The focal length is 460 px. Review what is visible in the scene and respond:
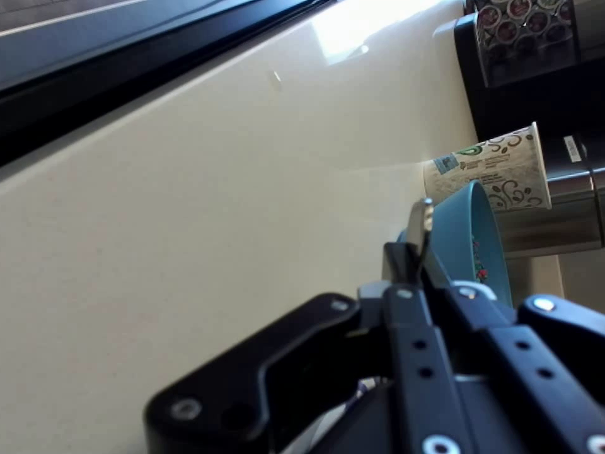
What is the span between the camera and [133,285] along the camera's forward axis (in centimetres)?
14.8

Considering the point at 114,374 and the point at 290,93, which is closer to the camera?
the point at 114,374

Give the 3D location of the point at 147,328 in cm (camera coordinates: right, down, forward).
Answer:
(-4.9, 3.2, 14.9)

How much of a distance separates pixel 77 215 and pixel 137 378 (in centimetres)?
5.2

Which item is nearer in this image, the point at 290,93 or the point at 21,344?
the point at 21,344

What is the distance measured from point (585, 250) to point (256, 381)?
0.70m

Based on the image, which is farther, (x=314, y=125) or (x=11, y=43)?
(x=314, y=125)

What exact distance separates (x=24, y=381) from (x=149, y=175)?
7.3 centimetres

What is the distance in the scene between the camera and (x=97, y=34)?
0.20m

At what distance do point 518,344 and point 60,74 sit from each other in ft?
0.61

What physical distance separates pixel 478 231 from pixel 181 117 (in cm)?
32.8

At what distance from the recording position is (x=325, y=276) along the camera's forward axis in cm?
26.1

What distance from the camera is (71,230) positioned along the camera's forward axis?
13.3 centimetres

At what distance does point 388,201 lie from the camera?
0.38m

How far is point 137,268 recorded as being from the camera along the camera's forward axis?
150 mm

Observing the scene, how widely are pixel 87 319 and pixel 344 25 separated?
29.6 cm

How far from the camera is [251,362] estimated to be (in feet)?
0.32

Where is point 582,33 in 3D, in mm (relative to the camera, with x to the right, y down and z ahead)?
(515, -357, 831)

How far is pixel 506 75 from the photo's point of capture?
2.924 ft

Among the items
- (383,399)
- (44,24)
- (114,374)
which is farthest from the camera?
(44,24)

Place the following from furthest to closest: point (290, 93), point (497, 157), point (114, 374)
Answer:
point (497, 157)
point (290, 93)
point (114, 374)

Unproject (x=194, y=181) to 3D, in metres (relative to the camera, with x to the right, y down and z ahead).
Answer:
(-0.041, -0.018, 0.179)

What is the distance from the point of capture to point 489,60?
98.9cm
